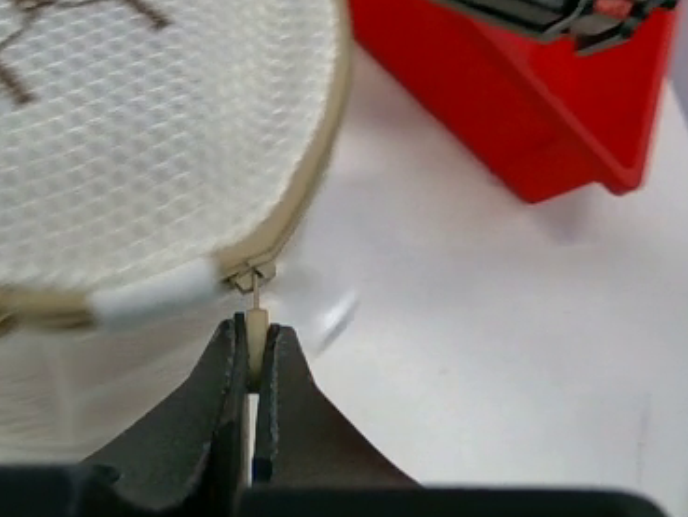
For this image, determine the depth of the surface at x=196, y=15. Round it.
About 17 centimetres

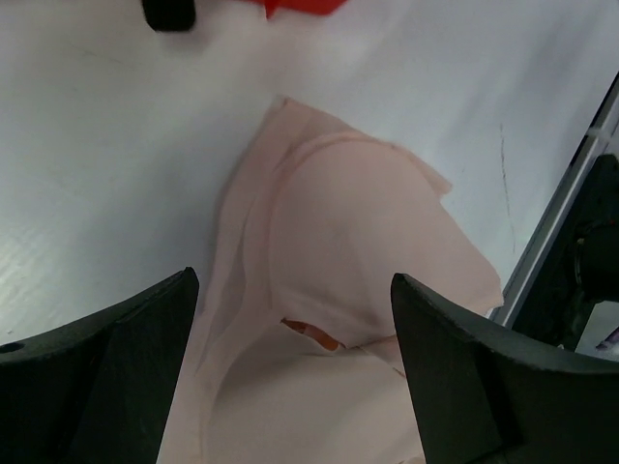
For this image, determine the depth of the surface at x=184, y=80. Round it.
About 18 centimetres

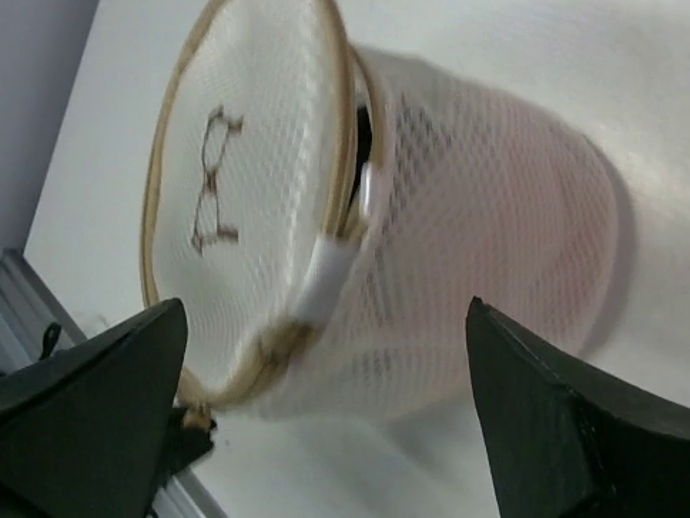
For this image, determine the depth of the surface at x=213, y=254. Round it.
About 20 centimetres

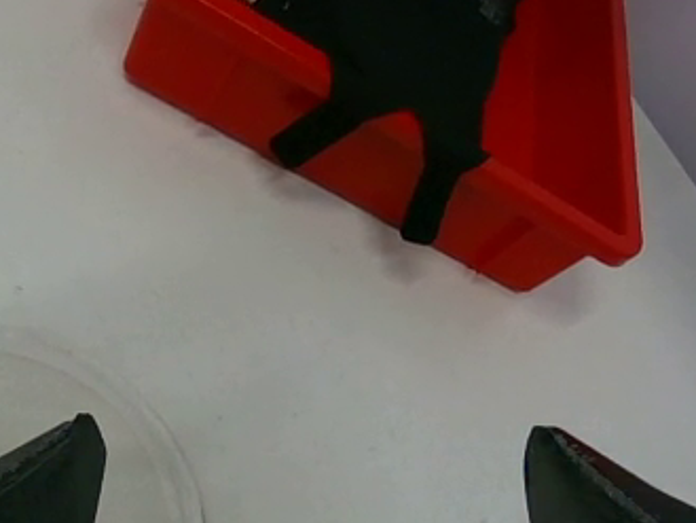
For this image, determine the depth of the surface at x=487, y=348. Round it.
About 46 centimetres

